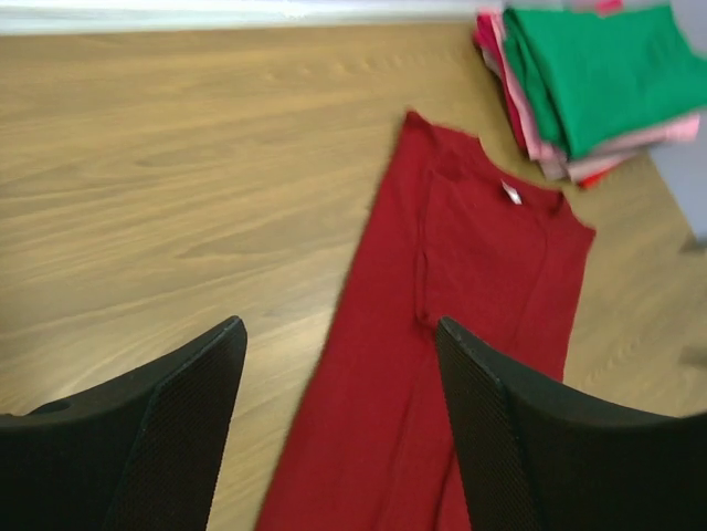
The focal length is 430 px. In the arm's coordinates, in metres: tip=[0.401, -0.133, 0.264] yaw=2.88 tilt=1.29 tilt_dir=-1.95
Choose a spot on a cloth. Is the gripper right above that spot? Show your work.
Cloth: at (447, 248)
Where the gripper would land: (240, 397)
Offset right in the image ≈ 0.205 m
Offset up in the image ≈ 0.163 m
Image right, in the arm's axes = (cos(yaw), sin(yaw)) = (cos(2.88), sin(2.88)) = (-0.966, 0.259)
Image up, in the arm's axes = (-sin(yaw), cos(yaw)) = (-0.259, -0.966)
Move = offset right × image right + offset up × image up = 0.205 × (-0.966, 0.259) + 0.163 × (-0.259, -0.966) = (-0.240, -0.104) m
Goal = tip + move = (0.401, -0.133) + (-0.240, -0.104) = (0.161, -0.237) m
Distance to move = √((-0.240)² + (-0.104)²) = 0.262 m
Lined up (within 0.02 m)? 0.262 ≥ 0.02, so no
